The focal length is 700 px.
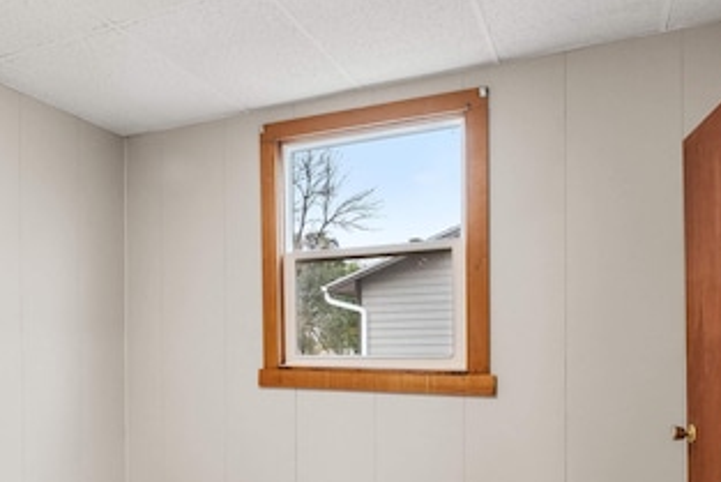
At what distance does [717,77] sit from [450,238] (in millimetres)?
1140

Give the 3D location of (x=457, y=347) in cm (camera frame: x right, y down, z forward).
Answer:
(41, 49, 323)

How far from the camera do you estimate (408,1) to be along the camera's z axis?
102 inches

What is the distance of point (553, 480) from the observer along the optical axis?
2.96 meters

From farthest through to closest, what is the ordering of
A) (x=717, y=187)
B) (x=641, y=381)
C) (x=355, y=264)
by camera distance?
1. (x=355, y=264)
2. (x=641, y=381)
3. (x=717, y=187)

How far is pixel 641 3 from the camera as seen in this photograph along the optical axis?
2.74 metres

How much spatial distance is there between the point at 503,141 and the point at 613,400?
3.78ft

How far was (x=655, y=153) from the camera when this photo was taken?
2.97 m

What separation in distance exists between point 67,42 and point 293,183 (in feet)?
4.37

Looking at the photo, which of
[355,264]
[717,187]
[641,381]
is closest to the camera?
[717,187]

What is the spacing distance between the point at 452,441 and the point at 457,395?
206 millimetres

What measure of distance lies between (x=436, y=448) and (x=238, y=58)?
1902 mm

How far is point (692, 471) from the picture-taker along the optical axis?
2441mm

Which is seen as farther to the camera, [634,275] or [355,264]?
[355,264]

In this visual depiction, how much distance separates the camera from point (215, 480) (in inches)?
138

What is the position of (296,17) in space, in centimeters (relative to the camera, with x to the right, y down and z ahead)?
(-26, -81, 266)

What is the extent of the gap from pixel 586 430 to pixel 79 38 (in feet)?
8.37

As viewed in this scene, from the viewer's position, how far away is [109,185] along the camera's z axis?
3.78 meters

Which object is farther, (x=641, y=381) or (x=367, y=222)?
(x=367, y=222)

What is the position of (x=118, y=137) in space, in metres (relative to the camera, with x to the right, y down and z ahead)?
(-1.40, -0.59, 3.91)

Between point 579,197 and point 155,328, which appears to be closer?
point 579,197

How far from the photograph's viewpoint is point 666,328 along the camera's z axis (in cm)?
289

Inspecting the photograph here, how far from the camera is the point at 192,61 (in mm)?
2978
